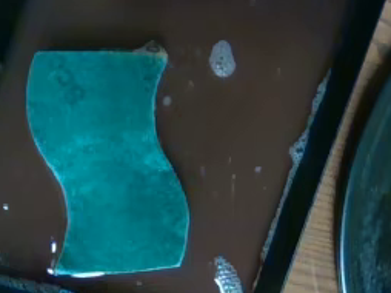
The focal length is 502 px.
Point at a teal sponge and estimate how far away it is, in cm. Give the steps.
Pixel: (107, 164)
Edges: (91, 51), (123, 273)
Span in the image = sqrt((123 - 91)^2 + (273 - 51)^2) = 224 px
Actual span ≈ 12.4 cm
Distance = focal length * actual span / span in the image = 502 * 12.4 / 224 = 27.8 cm
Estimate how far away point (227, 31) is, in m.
0.286
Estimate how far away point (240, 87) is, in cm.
28.9
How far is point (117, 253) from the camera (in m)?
0.283
